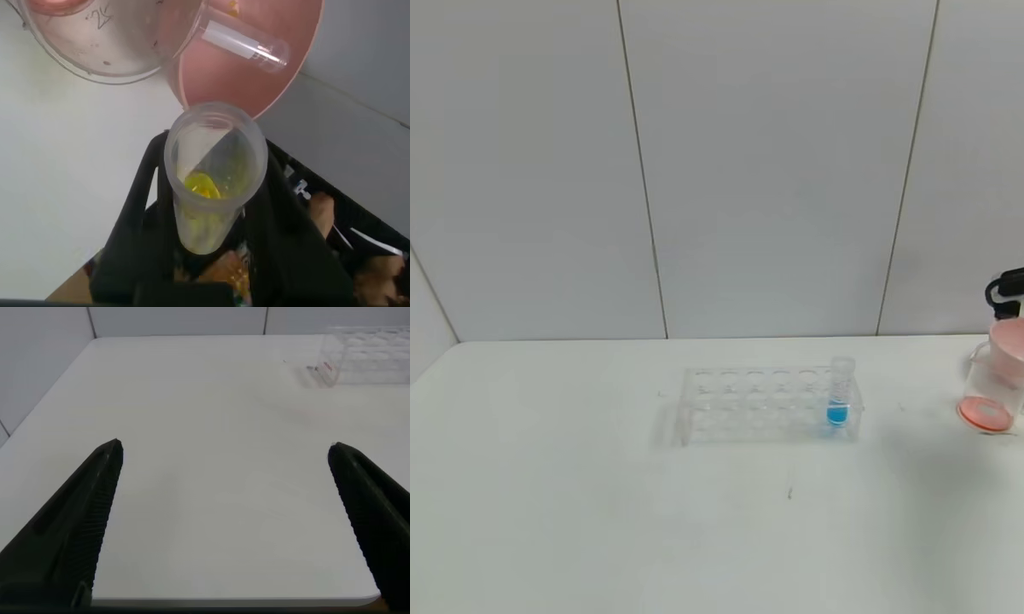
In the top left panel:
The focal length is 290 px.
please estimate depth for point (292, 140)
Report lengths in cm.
65.7 centimetres
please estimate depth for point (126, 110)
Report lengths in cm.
26.7 centimetres
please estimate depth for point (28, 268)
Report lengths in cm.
30.3 centimetres
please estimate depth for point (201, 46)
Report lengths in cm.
26.8 centimetres
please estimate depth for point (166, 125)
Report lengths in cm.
31.3 centimetres
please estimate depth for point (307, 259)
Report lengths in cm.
7.4 centimetres
